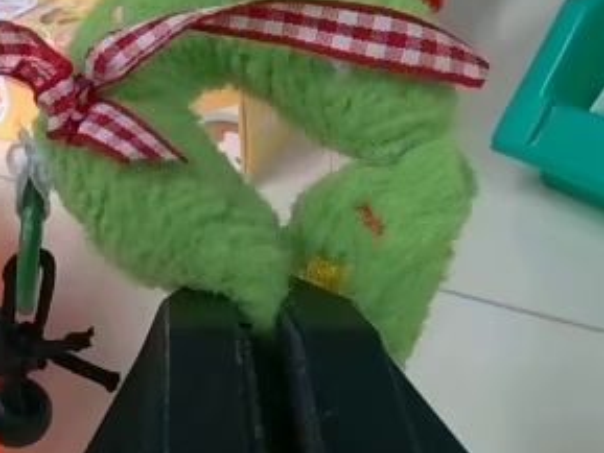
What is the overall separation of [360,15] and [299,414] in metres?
0.052

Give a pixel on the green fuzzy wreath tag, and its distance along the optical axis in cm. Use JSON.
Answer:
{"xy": [279, 51], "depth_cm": 10.3}

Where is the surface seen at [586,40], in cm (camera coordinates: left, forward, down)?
(-11.4, 35.8, -7.6)

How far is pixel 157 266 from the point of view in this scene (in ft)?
0.312

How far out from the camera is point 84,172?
0.312ft

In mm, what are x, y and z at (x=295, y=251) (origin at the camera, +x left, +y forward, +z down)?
(1, 107, 3)

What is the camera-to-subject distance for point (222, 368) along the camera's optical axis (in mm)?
76

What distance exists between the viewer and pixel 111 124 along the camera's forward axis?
9.4 cm

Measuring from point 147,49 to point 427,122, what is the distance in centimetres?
3.6

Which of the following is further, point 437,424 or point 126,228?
point 126,228

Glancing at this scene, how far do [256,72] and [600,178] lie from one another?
0.261 metres

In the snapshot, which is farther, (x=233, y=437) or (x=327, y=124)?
(x=327, y=124)

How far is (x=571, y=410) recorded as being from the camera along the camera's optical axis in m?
0.279

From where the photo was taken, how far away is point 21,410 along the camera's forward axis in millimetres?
176

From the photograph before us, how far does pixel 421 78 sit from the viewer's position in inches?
4.18

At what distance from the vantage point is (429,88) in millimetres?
107

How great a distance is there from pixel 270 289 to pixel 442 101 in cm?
3.4
